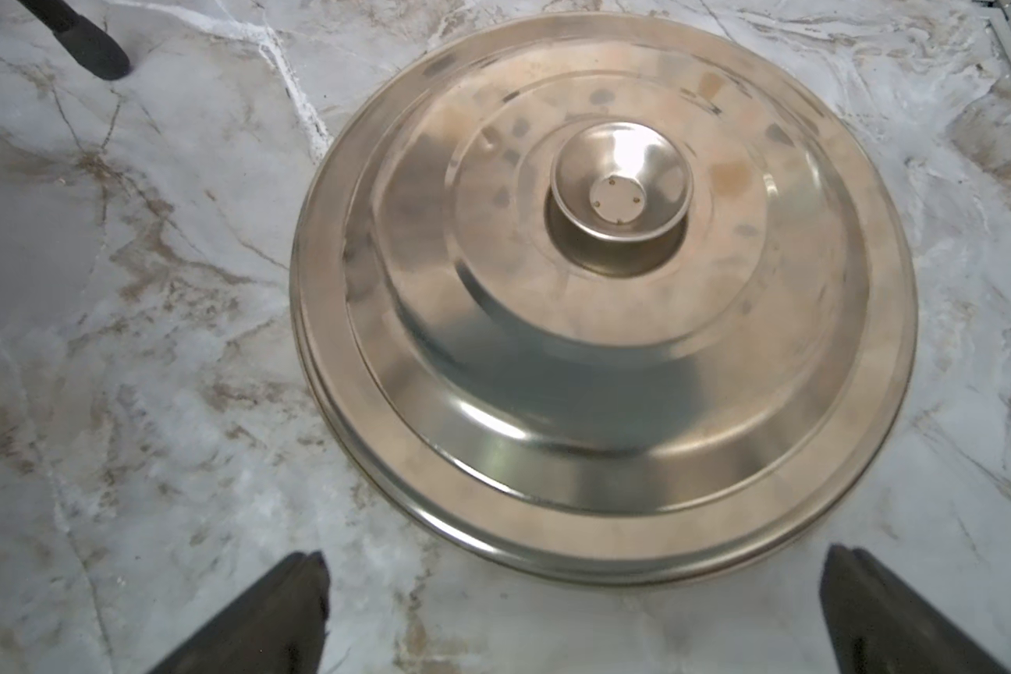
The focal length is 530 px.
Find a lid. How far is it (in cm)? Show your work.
Location: (606, 317)
Edges: (291, 263), (915, 333)
Span in pixels = √((915 − 291)² + (333 − 263)²) = 628 px
Real span ≈ 25.3 cm
Distance from the camera = focal length × real span / span in pixels = 530 × 25.3 / 628 = 21.4 cm
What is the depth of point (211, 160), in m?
0.240
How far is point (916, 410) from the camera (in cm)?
19.9
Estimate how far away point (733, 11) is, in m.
0.307
